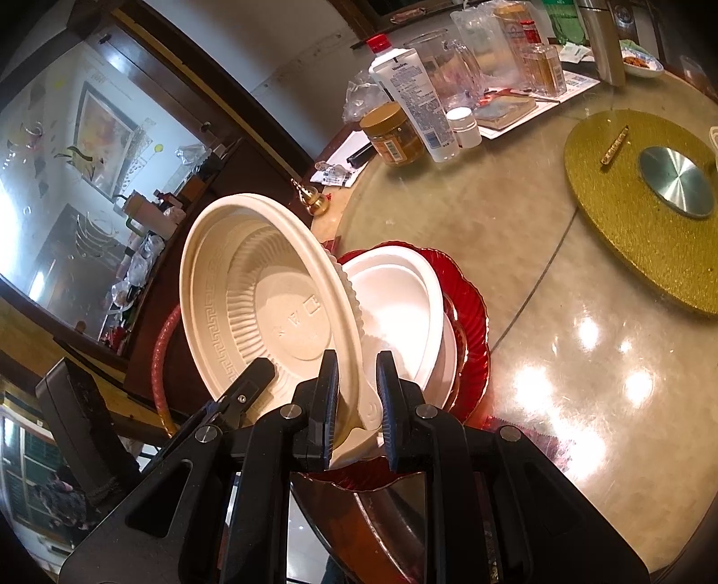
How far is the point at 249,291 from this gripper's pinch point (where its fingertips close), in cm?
10.4

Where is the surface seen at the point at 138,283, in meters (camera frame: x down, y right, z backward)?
(-0.039, -0.804, -0.799)

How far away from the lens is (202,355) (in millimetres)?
169

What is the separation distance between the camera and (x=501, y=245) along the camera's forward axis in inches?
10.14

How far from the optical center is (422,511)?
176 millimetres

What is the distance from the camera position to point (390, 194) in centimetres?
39.4

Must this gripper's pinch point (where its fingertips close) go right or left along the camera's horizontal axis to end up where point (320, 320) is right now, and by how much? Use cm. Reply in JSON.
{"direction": "left", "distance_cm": 2.2}

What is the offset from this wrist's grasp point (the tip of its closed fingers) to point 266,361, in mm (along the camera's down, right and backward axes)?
(9, -61, -48)

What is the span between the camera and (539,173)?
0.863 ft

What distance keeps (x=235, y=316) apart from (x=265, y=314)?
0.025 m

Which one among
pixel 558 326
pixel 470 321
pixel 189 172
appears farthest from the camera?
pixel 189 172

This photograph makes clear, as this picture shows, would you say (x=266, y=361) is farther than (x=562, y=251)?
No

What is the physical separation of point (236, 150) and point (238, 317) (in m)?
1.312

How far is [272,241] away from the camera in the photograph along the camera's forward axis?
163 millimetres

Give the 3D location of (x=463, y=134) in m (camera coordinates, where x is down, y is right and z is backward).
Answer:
(-0.208, 0.141, -0.300)

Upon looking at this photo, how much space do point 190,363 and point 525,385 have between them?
1.013 meters

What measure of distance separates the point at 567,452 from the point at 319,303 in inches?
8.58

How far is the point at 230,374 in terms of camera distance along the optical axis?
0.178 m

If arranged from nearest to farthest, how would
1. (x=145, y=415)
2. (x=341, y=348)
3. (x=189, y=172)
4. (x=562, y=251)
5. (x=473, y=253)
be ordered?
(x=341, y=348), (x=562, y=251), (x=473, y=253), (x=145, y=415), (x=189, y=172)

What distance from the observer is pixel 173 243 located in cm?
89.3

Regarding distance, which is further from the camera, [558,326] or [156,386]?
[156,386]

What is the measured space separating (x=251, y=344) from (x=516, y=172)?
35.2 centimetres

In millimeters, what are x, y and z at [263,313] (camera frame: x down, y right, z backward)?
(14, -65, -189)

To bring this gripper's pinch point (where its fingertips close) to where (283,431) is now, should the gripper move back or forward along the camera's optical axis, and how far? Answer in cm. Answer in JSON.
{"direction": "back", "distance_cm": 5.9}

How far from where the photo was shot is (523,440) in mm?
62

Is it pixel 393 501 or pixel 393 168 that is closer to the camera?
pixel 393 501

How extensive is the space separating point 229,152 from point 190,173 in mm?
230
